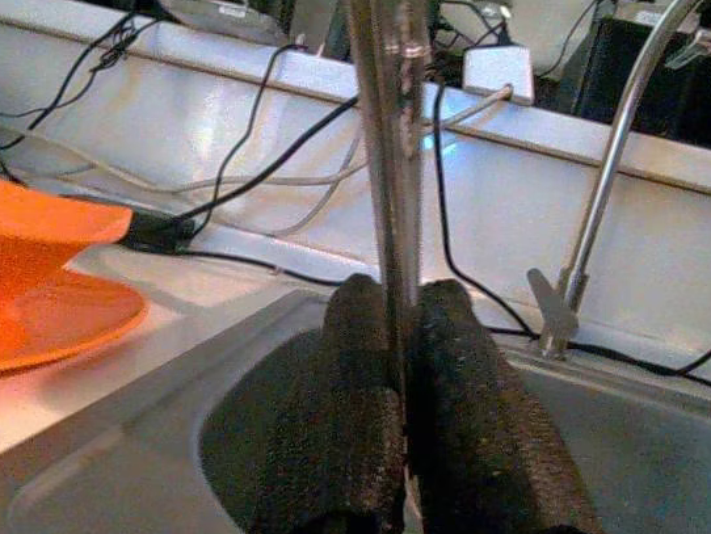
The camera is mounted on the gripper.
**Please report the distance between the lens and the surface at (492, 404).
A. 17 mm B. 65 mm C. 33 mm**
B

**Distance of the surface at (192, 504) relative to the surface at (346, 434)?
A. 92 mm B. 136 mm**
B

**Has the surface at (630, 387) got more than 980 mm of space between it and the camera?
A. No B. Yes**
A

